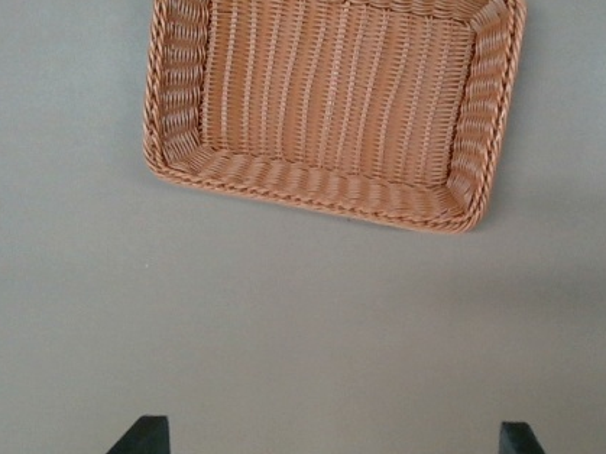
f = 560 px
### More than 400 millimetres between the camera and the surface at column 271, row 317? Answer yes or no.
Yes

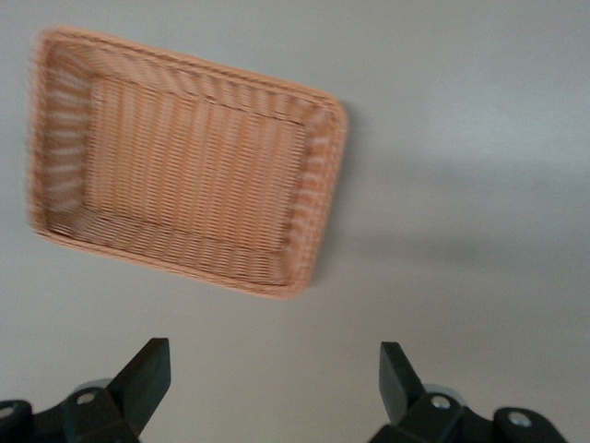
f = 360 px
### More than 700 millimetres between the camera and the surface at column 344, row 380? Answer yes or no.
No

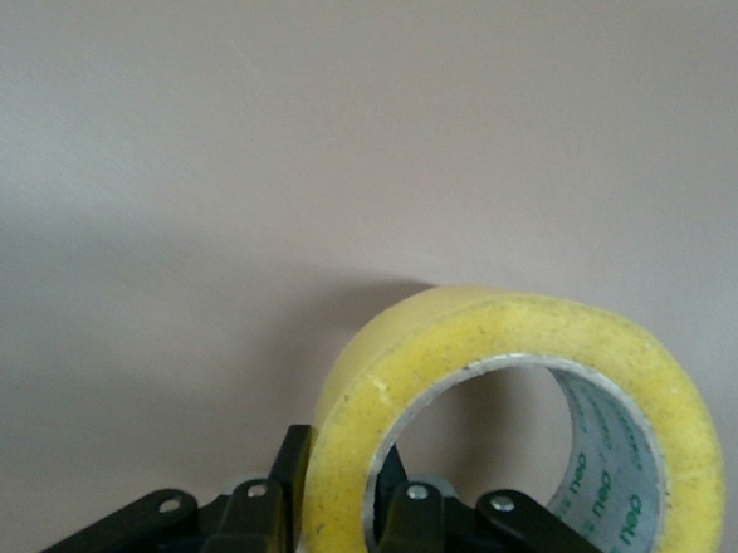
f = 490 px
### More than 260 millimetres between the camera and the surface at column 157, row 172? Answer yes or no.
No

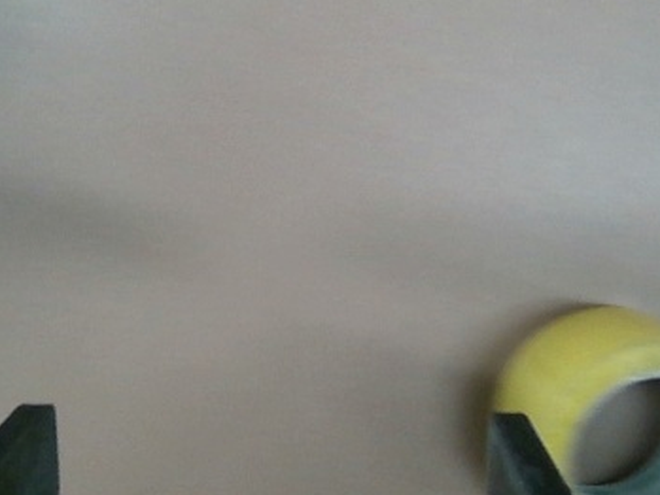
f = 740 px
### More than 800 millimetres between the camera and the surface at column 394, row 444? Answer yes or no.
No

